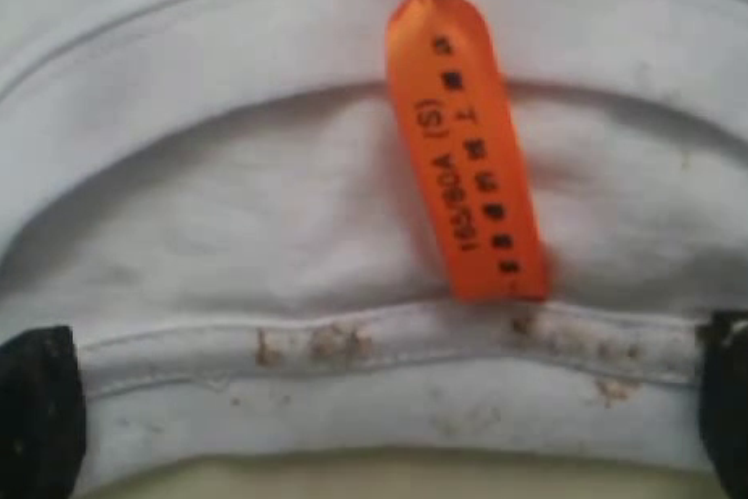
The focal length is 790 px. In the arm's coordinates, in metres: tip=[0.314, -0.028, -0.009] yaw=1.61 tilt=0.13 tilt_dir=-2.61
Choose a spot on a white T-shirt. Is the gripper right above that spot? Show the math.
White T-shirt: pixel (134, 146)
Spot straight below the gripper: (395, 352)
Error right in the picture ≈ -0.040 m
Error up in the picture ≈ 0.034 m
Picture right, in the arm's axes = (cos(yaw), sin(yaw)) = (cos(1.61), sin(1.61)) = (-0.039, 0.999)
Picture up, in the arm's axes = (-sin(yaw), cos(yaw)) = (-0.999, -0.039)
Move = error right × picture right + error up × picture up = -0.040 × (-0.039, 0.999) + 0.034 × (-0.999, -0.039) = (-0.032, -0.041) m
Target = tip + move = (0.314, -0.028) + (-0.032, -0.041) = (0.282, -0.069) m
Length of the move = √((-0.032)² + (-0.041)²) = 0.052 m
Lined up (within 0.02 m)? 0.052 ≥ 0.02, so no
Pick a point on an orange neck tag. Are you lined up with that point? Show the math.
Orange neck tag: pixel (446, 88)
Spot straight below the gripper: (395, 352)
Error right in the picture ≈ 0.007 m
Error up in the picture ≈ 0.044 m
Picture right, in the arm's axes = (cos(yaw), sin(yaw)) = (cos(1.61), sin(1.61)) = (-0.039, 0.999)
Picture up, in the arm's axes = (-sin(yaw), cos(yaw)) = (-0.999, -0.039)
Move = error right × picture right + error up × picture up = 0.007 × (-0.039, 0.999) + 0.044 × (-0.999, -0.039) = (-0.044, 0.005) m
Target = tip + move = (0.314, -0.028) + (-0.044, 0.005) = (0.270, -0.023) m
Length of the move = √((-0.044)² + 0.005²) = 0.044 m
Lined up (within 0.02 m)? 0.044 ≥ 0.02, so no
